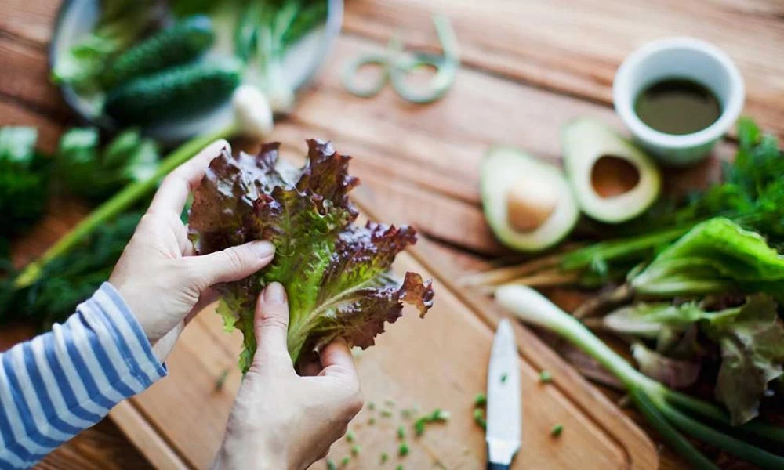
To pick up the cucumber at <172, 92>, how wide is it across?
43 millimeters

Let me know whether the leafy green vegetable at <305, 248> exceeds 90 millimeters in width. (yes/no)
yes

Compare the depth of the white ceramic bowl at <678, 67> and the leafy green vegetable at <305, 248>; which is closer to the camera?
the leafy green vegetable

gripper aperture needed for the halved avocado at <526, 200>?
75 millimeters

